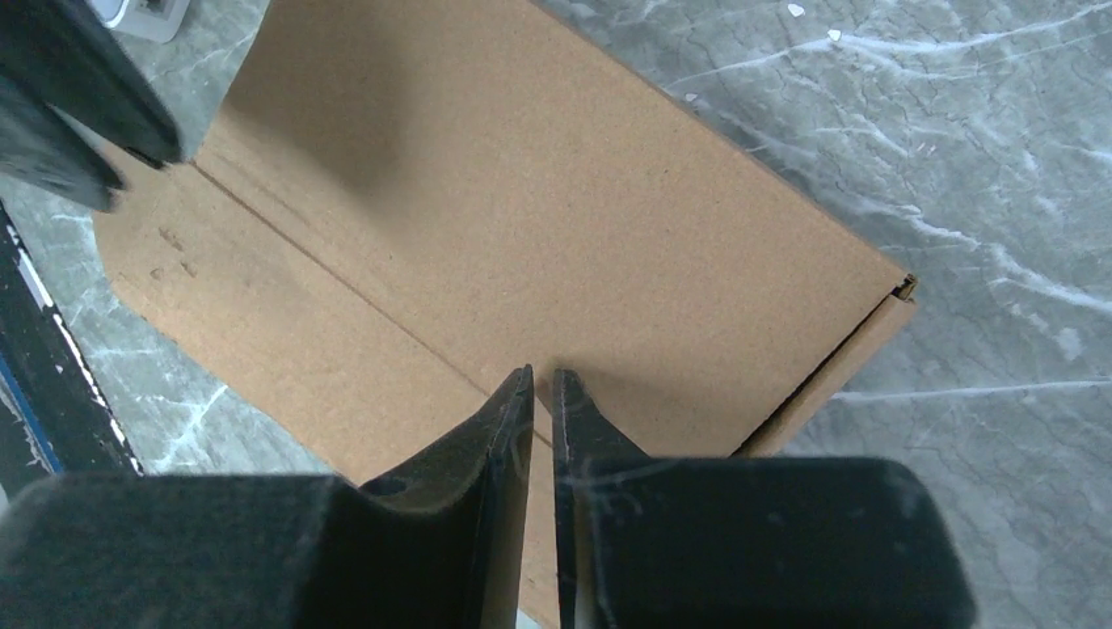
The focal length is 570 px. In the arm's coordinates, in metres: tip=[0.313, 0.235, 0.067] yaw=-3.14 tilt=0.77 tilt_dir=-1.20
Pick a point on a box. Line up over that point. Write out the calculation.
Box: at (453, 210)
Where the gripper would land: (546, 381)
Error right in the image ≈ -0.026 m
Error up in the image ≈ 0.044 m
Image right, in the arm's axes = (cos(yaw), sin(yaw)) = (cos(-3.14), sin(-3.14)) = (-1.000, -0.002)
Image up, in the arm's axes = (-sin(yaw), cos(yaw)) = (0.002, -1.000)
Move = error right × image right + error up × image up = -0.026 × (-1.000, -0.002) + 0.044 × (0.002, -1.000) = (0.026, -0.044) m
Target = tip + move = (0.313, 0.235) + (0.026, -0.044) = (0.339, 0.191) m
Length of the move = √(0.026² + (-0.044)²) = 0.051 m
Lined up already (within 0.02 m)? 0.051 ≥ 0.02, so no
